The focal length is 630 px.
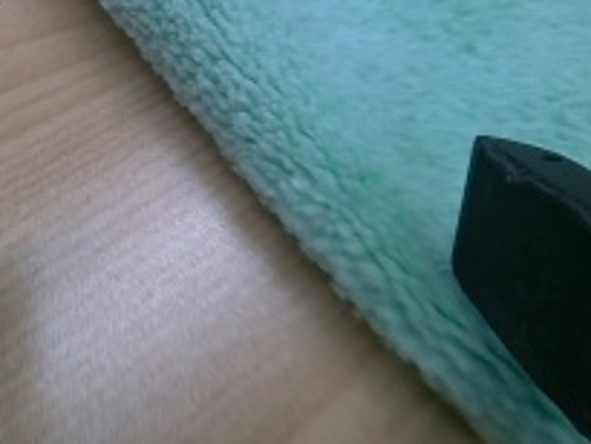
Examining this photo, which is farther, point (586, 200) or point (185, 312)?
point (185, 312)

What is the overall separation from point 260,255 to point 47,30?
0.069 m

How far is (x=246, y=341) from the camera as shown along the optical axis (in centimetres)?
11.3

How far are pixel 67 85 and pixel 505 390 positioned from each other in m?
0.098

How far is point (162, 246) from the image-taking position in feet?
0.382

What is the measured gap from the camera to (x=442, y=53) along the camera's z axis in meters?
0.130

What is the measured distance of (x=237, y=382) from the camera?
0.110 metres

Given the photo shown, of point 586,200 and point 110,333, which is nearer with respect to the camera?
point 586,200

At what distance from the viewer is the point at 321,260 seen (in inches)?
4.31

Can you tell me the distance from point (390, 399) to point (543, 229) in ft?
0.144

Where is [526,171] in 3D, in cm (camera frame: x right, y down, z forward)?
(3.0, -0.7, 8.9)

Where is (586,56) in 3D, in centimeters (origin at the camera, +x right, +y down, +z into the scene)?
(5.8, -3.4, 13.7)

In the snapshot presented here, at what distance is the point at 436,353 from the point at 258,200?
1.69 inches

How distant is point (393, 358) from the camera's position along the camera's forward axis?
0.380 ft

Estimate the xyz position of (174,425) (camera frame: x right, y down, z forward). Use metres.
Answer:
(-0.020, 0.034, 0.105)

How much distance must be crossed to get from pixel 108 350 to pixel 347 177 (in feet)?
0.167

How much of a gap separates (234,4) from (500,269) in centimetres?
6.6

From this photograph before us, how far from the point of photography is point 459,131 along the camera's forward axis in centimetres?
12.0

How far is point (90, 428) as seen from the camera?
10.2cm

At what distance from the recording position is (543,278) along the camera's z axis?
87mm

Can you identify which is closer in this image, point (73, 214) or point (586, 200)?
point (586, 200)
